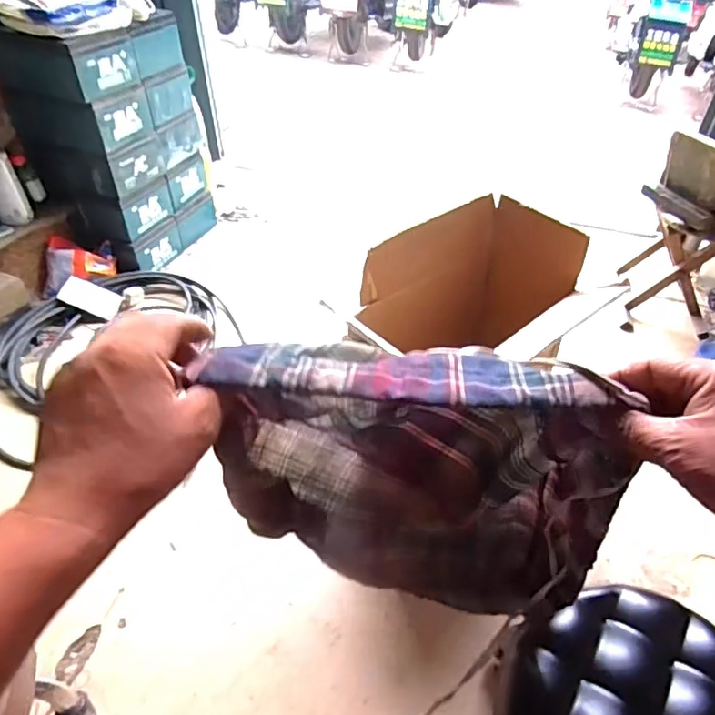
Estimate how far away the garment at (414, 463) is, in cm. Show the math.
Opposite edges: (185, 381), (635, 457)
Actual size ≈ 41.6 cm
Size in pixels = √((635 − 185)² + (457 − 381)²) = 456 px
Focal length ≈ 550 px
Distance from the camera = focal length × actual size / size in pixels = 550 × 41.6 / 456 = 50.2 cm
